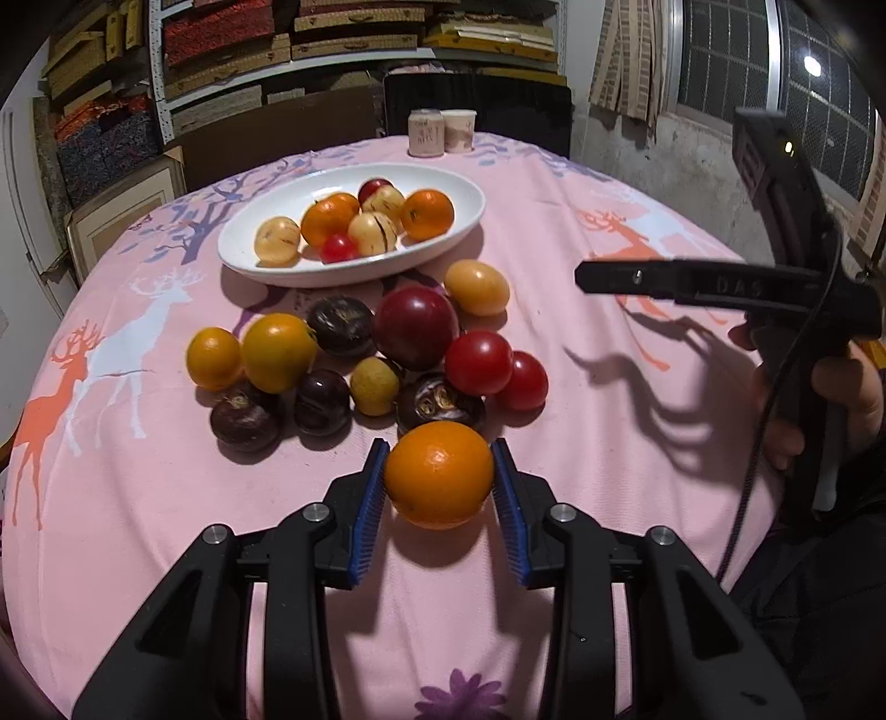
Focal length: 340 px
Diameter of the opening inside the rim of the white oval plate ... 10 in
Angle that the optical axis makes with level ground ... 47 deg
